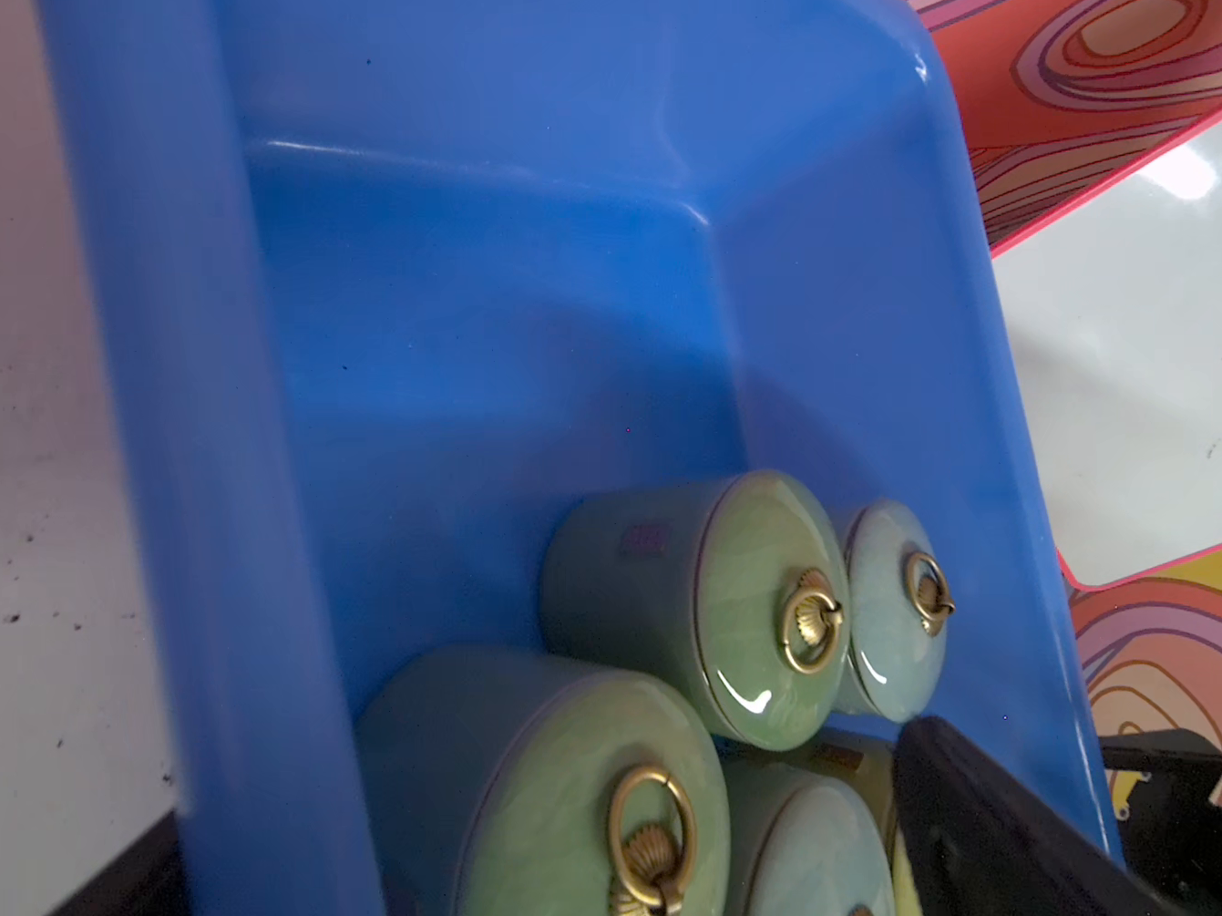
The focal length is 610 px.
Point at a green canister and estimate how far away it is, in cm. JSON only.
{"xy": [694, 587], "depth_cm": 17.3}
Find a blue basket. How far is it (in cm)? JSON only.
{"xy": [518, 147], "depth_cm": 23.2}
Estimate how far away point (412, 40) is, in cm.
17.2
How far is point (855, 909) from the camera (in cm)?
17.9
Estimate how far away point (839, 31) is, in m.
0.220
